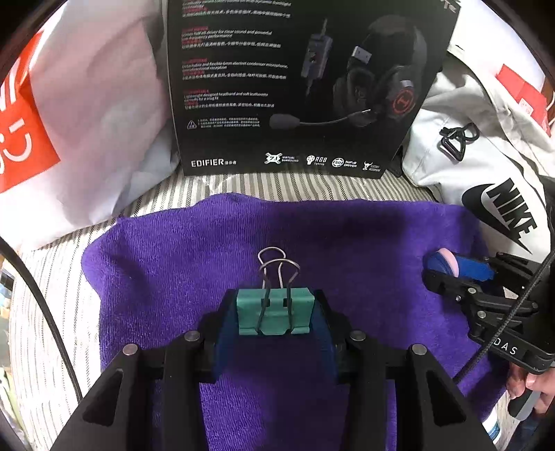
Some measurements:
Prompt: How far is the headset box at 298,87 from where the picture was taken (inches)? Tell me briefly.
Response: Around 4.8 inches.

Prompt: Give the 3D distance separating the towel at 215,250 and the point at 290,207. (in inches) Tell me briefly.
Response: Around 2.1 inches.

Prompt: If you measured straight from the headset box at 298,87 to the point at 253,214 with a ruler, what would you get (inches)? Answer in a sentence.
Response: I get 3.8 inches.

Prompt: Are the camera and the towel at 215,250 more than 8.1 inches apart?
Response: no

